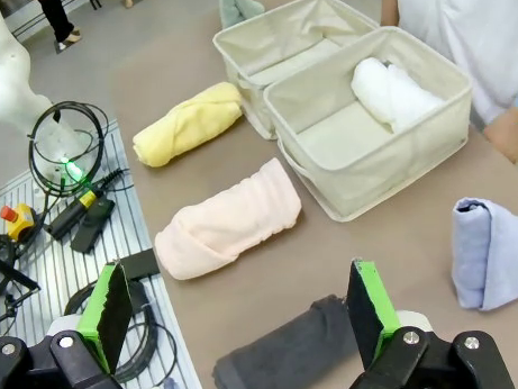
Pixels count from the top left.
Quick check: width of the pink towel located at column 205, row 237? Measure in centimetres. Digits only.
9.2

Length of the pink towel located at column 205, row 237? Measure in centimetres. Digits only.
23.5

